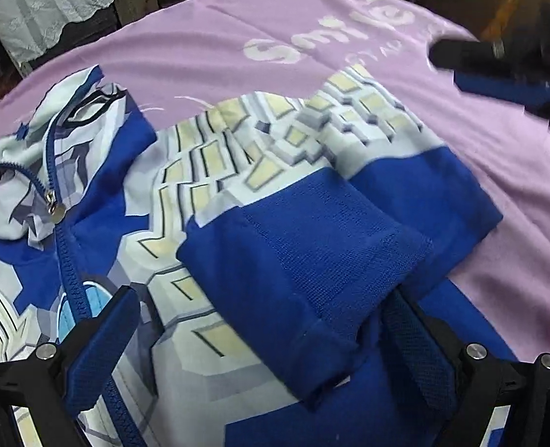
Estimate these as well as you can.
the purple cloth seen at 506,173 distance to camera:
0.158 m
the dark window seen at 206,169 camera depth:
Not in view
